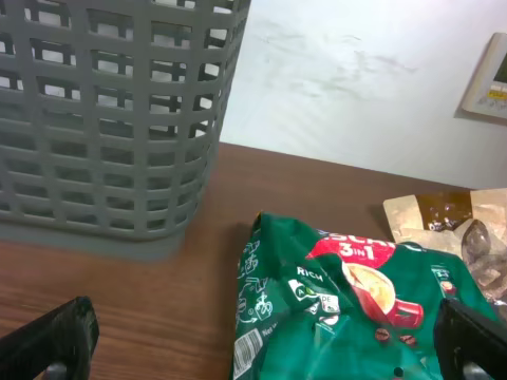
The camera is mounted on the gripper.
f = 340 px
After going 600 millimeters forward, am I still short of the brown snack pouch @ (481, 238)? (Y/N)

N

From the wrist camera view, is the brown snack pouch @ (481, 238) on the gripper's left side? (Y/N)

N

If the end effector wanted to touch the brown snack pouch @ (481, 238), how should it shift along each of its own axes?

right 257 millimeters, down 153 millimeters, forward 279 millimeters

